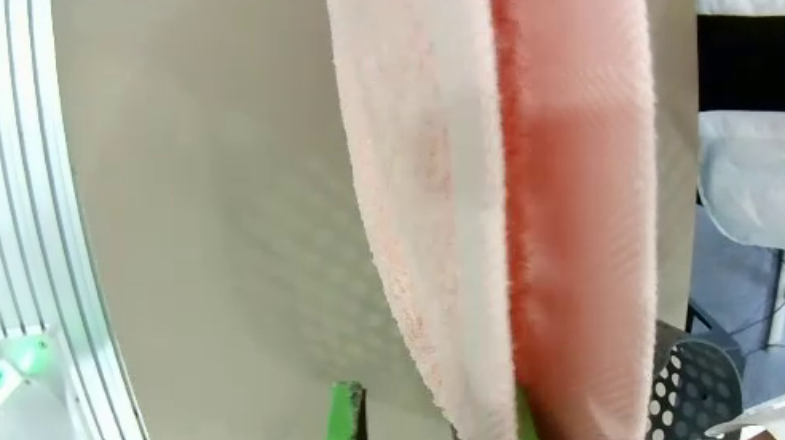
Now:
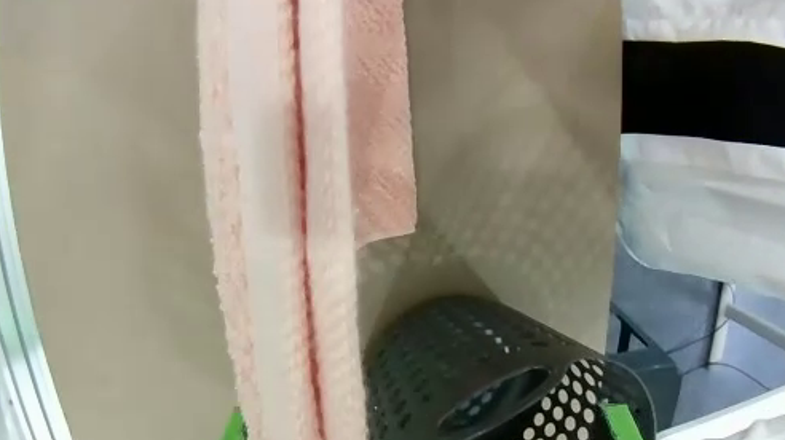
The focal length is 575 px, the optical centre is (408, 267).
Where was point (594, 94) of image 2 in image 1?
[672, 70]
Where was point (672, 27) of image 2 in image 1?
[749, 1]
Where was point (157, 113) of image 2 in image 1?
[233, 97]
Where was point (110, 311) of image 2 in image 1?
[188, 302]
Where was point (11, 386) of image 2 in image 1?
[78, 383]
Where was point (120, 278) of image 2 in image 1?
[198, 267]
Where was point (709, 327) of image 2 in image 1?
[768, 309]
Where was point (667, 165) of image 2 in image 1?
[747, 140]
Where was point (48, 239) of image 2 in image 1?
[121, 230]
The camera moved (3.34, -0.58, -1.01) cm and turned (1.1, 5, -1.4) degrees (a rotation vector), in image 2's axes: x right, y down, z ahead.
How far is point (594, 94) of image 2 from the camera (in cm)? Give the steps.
Match in image 1: (672, 70)
Lens distortion: too large to triangulate
Depth by eye: about 54.0 cm
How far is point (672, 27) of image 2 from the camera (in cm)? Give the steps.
Match in image 1: (749, 1)
Lens distortion: too large to triangulate
Depth by eye: about 47.2 cm
